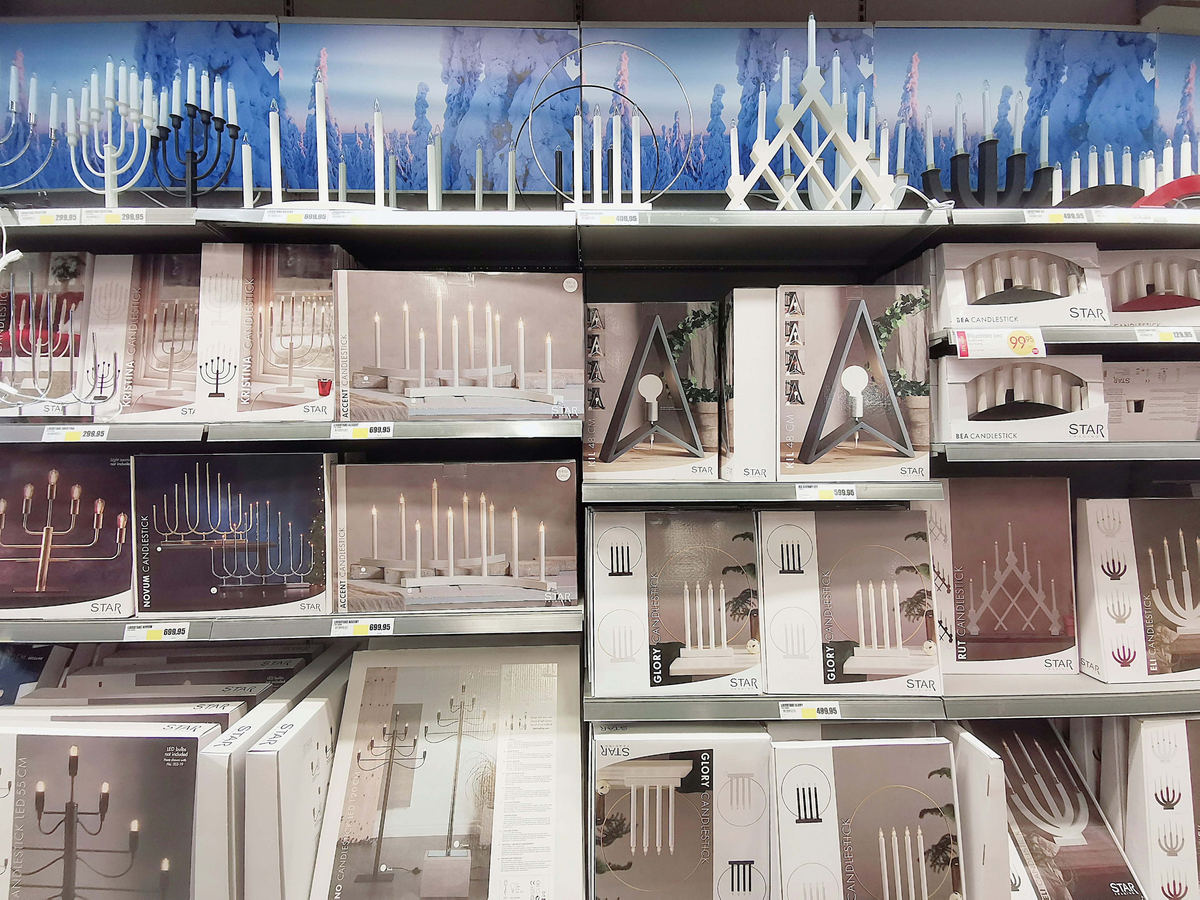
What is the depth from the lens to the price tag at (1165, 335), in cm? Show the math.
Edge pixels: (1135, 334), (1195, 334)
Actual size across the line of sight ≈ 15.0 cm
Apparent size = 1195 - 1135 = 60 px
Focal length ≈ 630 px
Depth = focal length * actual size / apparent size = 630 * 15.0 / 60 = 157.5 cm
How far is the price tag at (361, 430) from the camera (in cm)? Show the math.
Edge pixels: (330, 431), (393, 430)
Actual size across the line of sight ≈ 14.7 cm
Apparent size = sqrt((393 - 330)^2 + (431 - 430)^2) = 63 px
Depth = focal length * actual size / apparent size = 630 * 14.7 / 63 = 147.0 cm
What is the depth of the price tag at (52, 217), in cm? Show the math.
Edge pixels: (17, 217), (80, 216)
Actual size across the line of sight ≈ 14.7 cm
Apparent size = sqrt((80 - 17)^2 + (217 - 216)^2) = 63 px
Depth = focal length * actual size / apparent size = 630 * 14.7 / 63 = 147.0 cm
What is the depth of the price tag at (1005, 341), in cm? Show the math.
Edge pixels: (956, 343), (1044, 342)
Actual size across the line of sight ≈ 21.2 cm
Apparent size = sqrt((1044 - 956)^2 + (343 - 342)^2) = 88 px
Depth = focal length * actual size / apparent size = 630 * 21.2 / 88 = 151.8 cm
